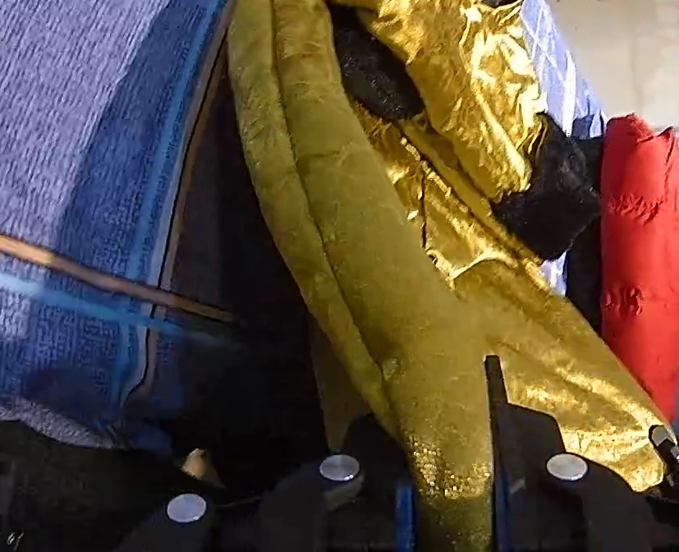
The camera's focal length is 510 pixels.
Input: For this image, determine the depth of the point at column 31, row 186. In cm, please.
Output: 18.1
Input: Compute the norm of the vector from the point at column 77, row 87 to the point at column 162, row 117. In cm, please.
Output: 4.9
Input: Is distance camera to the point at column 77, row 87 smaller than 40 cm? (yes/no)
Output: yes
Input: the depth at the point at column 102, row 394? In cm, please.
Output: 21.4
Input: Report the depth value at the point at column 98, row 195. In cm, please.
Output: 20.7
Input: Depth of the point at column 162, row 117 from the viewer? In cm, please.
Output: 23.2
